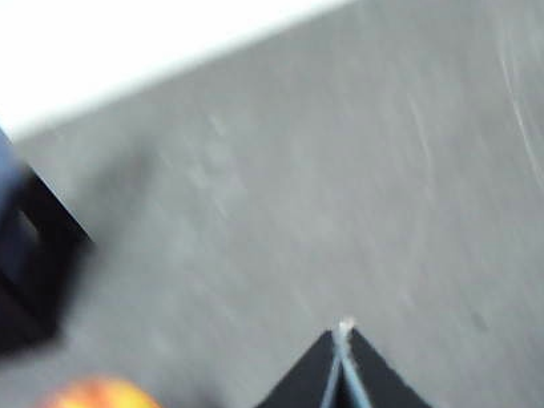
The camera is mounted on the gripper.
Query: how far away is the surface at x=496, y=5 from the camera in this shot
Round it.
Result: The depth is 58 cm.
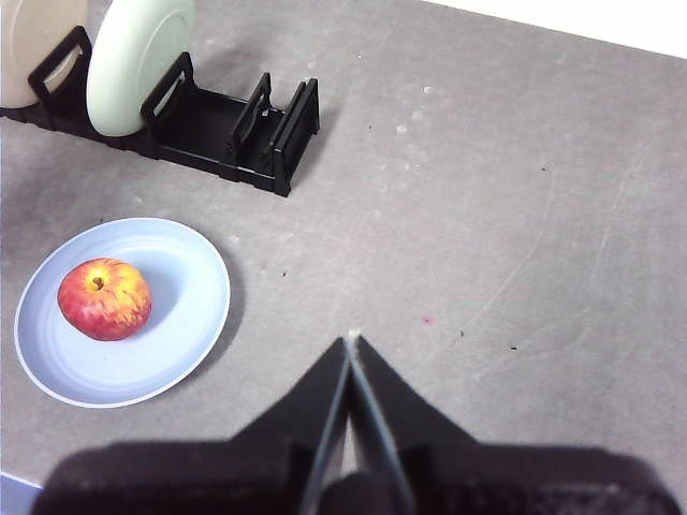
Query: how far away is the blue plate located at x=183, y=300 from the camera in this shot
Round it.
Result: The depth is 50 cm.
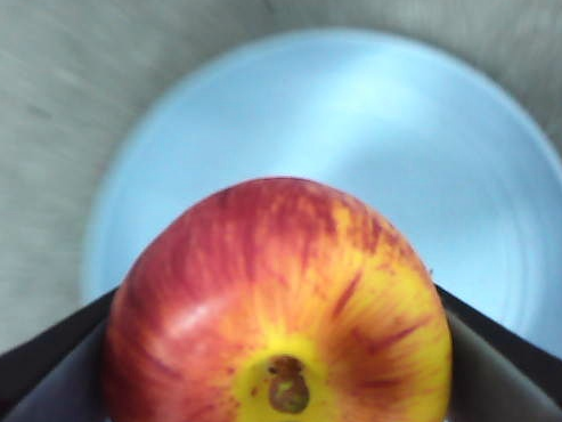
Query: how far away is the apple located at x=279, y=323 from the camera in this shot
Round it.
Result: The depth is 9 cm.
